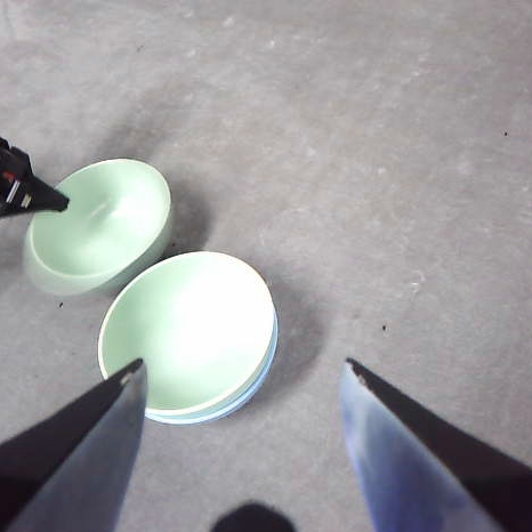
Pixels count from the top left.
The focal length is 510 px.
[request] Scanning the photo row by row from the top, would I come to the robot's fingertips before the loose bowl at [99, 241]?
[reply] No
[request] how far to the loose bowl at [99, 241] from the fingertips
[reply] About 42.4 cm
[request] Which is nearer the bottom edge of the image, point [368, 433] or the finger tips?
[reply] Point [368, 433]
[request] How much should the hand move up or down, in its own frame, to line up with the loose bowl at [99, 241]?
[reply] 8.9 cm down
